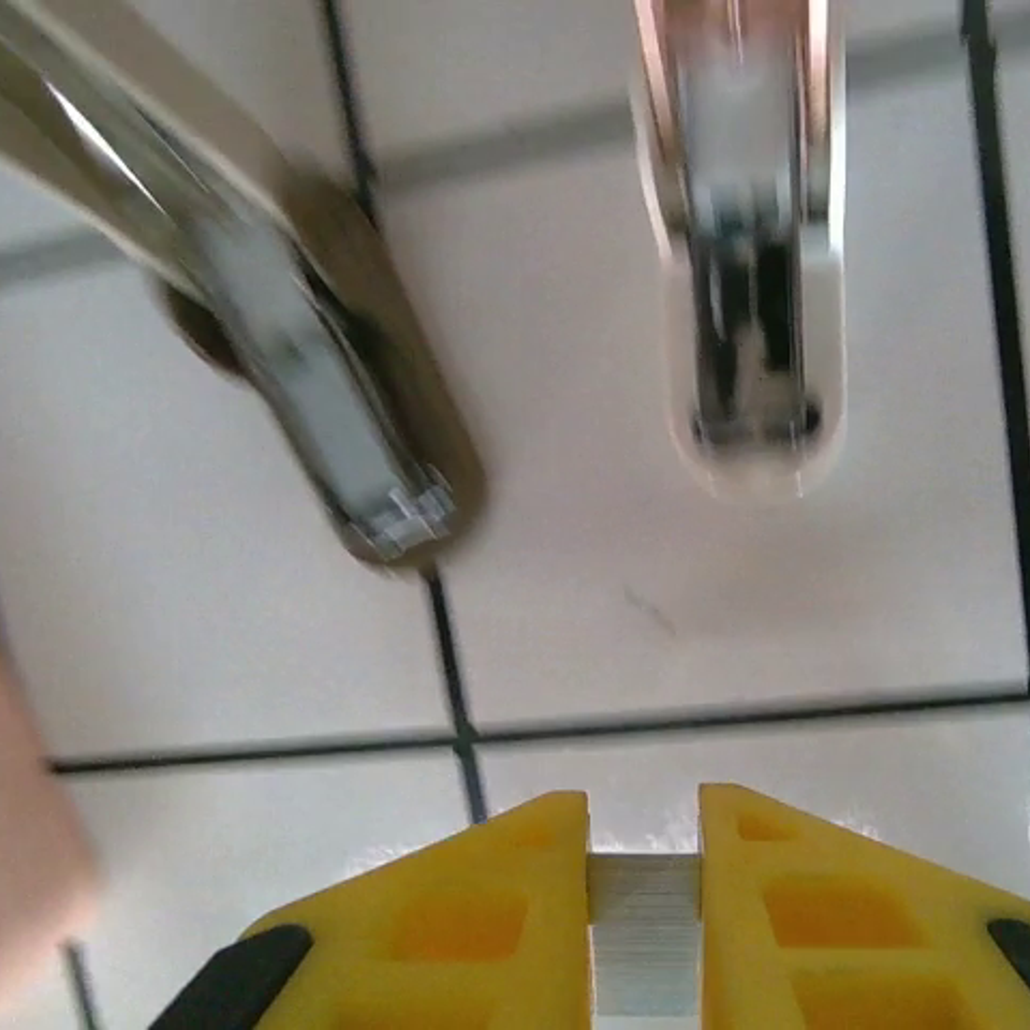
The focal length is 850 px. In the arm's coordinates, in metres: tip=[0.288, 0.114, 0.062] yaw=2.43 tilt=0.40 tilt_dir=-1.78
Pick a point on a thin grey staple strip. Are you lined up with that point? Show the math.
Thin grey staple strip: pixel (646, 940)
Going straight down, the gripper lands at: (642, 836)
Offset right in the picture ≈ 0.002 m
Offset up in the picture ≈ -0.008 m
Picture right, in the arm's axes = (cos(yaw), sin(yaw)) = (cos(2.43), sin(2.43)) = (-0.757, 0.653)
Picture up, in the arm's axes = (-sin(yaw), cos(yaw)) = (-0.653, -0.757)
Move = offset right · picture right + offset up · picture up = 0.002 · (-0.757, 0.653) + (-0.008) · (-0.653, -0.757) = (0.004, 0.007) m
New position = tip + move = (0.288, 0.114) + (0.004, 0.007) = (0.292, 0.121) m
Length of the move = √(0.004² + 0.007²) = 0.008 m
Lined up (within 0.02 m)? 0.008 < 0.02, so yes
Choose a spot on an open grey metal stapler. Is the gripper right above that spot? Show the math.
Open grey metal stapler: pixel (335, 419)
Going straight down, the gripper lands at: (642, 836)
Offset right in the picture ≈ -0.055 m
Offset up in the picture ≈ 0.048 m
Picture right, in the arm's axes = (cos(yaw), sin(yaw)) = (cos(2.43), sin(2.43)) = (-0.757, 0.653)
Picture up, in the arm's axes = (-sin(yaw), cos(yaw)) = (-0.653, -0.757)
Move = offset right · picture right + offset up · picture up = -0.055 · (-0.757, 0.653) + 0.048 · (-0.653, -0.757) = (0.010, -0.072) m
New position = tip + move = (0.288, 0.114) + (0.010, -0.072) = (0.298, 0.042) m
Length of the move = √(0.010² + (-0.072)²) = 0.073 m
Lined up (within 0.02 m)? 0.073 ≥ 0.02, so no
